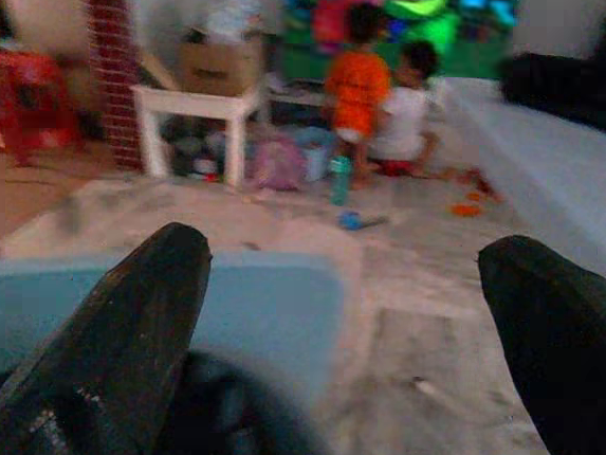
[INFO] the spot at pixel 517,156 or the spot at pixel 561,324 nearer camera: The spot at pixel 561,324
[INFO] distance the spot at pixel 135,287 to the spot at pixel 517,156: 42.4 cm
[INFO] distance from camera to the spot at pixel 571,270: 7.6 cm
